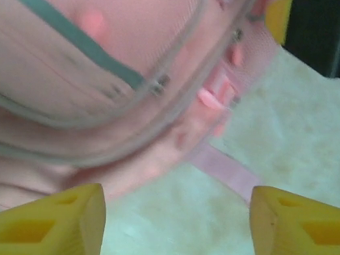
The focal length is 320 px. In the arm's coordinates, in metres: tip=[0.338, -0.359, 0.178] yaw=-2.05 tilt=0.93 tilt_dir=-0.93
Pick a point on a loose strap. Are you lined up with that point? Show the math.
Loose strap: pixel (232, 176)
Spot straight below the gripper: (95, 201)
Offset right in the image ~ 0.151 m
Offset up in the image ~ 0.024 m
Image right, in the arm's axes = (cos(yaw), sin(yaw)) = (cos(-2.05), sin(-2.05)) = (-0.461, -0.887)
Image up, in the arm's axes = (-sin(yaw), cos(yaw)) = (0.887, -0.461)
Move = offset right * image right + offset up * image up = 0.151 * (-0.461, -0.887) + 0.024 * (0.887, -0.461) = (-0.048, -0.145) m
Target = tip + move = (0.338, -0.359) + (-0.048, -0.145) = (0.290, -0.504) m
Distance to move = sqrt((-0.048)**2 + (-0.145)**2) = 0.153 m
Lined up (within 0.02 m)? 0.153 >= 0.02, so no
